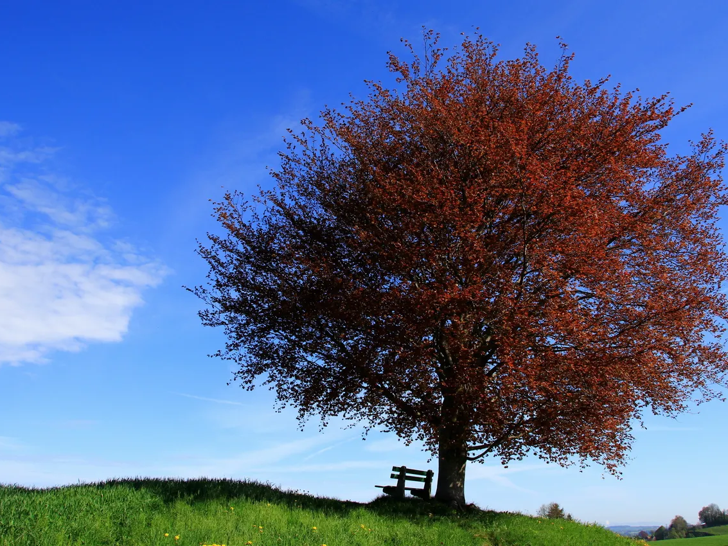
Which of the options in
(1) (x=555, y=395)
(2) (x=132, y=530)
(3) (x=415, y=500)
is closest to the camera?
(2) (x=132, y=530)

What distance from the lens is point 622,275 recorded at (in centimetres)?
1612

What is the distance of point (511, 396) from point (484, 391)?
2.68ft

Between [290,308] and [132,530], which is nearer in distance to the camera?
[132,530]

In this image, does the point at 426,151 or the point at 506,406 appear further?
the point at 426,151

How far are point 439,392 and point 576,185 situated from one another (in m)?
7.82

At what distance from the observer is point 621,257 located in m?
18.3

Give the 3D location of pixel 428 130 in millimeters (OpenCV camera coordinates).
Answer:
(2051, -4525, 17428)

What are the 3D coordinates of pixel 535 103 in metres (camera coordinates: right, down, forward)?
(5.46, -5.39, 17.60)

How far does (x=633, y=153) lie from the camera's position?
18689 millimetres

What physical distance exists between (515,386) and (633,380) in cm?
349

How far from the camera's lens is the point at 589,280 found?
51.6 feet

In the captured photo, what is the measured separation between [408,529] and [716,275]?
1333 centimetres

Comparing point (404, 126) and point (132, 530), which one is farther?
point (404, 126)

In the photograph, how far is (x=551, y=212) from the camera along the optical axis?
1542 centimetres

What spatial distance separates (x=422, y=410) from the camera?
17065 millimetres

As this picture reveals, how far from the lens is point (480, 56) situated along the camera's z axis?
19.9m

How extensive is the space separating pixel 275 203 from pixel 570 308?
10751 mm

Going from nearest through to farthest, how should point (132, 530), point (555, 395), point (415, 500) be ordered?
point (132, 530)
point (555, 395)
point (415, 500)

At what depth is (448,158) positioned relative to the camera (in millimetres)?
17407

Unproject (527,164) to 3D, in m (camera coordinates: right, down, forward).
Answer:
(4.58, -3.06, 15.51)

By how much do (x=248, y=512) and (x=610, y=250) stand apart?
1329 cm

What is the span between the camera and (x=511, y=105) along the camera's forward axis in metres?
18.1
